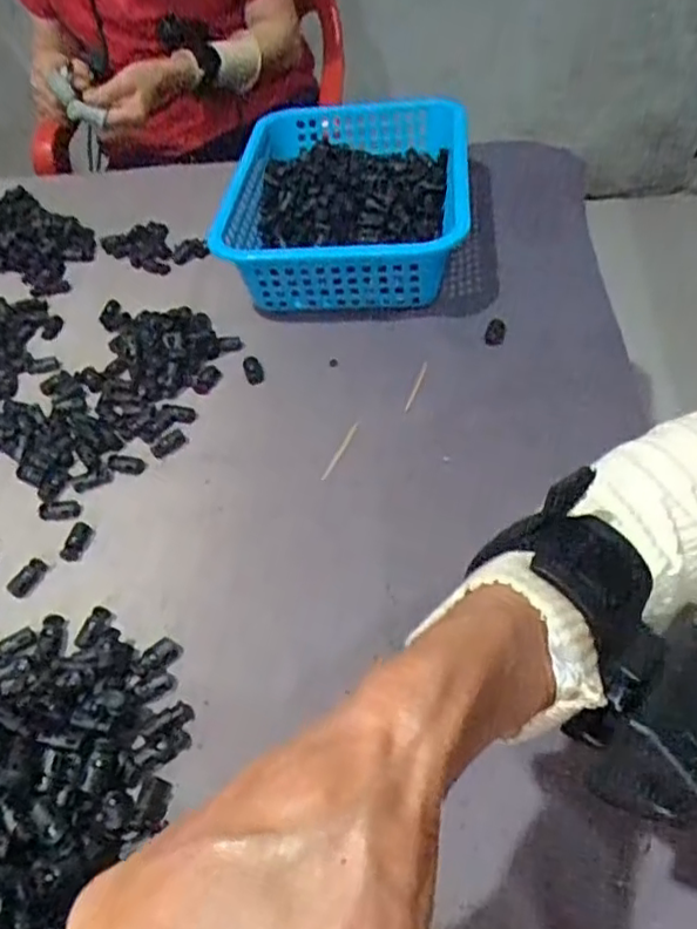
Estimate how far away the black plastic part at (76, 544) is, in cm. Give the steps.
Edges: (87, 523), (67, 561)
True size ≈ 3.0 cm
Size in pixels = √((87 - 67)² + (561 - 523)²) = 43 px
Focal length ≈ 730 px
Depth = focal length · true size / size in pixels = 730 · 3.0 / 43 = 50.9 cm
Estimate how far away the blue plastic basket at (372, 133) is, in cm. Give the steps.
Edges: (210, 227), (470, 227)
True size ≈ 25.4 cm
Size in pixels = 470 - 210 = 260 px
Depth = focal length · true size / size in pixels = 730 · 25.4 / 260 = 71.3 cm
